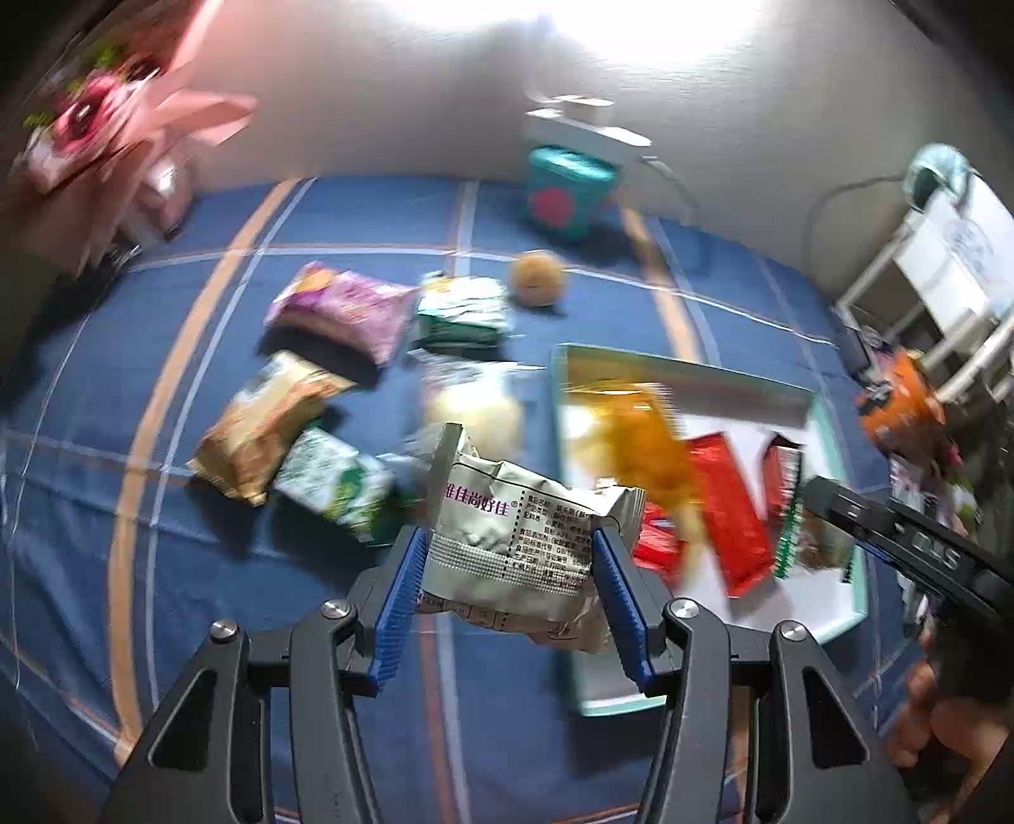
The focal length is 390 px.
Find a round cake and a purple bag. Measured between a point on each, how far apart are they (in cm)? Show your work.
Round cake: at (536, 279), depth ≈ 29.9 cm
Purple bag: at (343, 310), depth ≈ 25.2 cm
Gap across the image ≈ 14.6 cm
Depth gap = 29.9 - 25.2 = 4.7 cm
Total distance = √(gap across the image² + depth gap²) = √(14.6² + 4.7²) = 15.3 cm
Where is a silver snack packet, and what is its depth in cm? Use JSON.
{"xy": [514, 539], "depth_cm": 12.4}
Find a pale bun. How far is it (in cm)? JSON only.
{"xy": [475, 412], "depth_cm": 22.7}
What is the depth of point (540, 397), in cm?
28.6
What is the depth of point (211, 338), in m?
0.264
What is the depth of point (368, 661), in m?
0.065
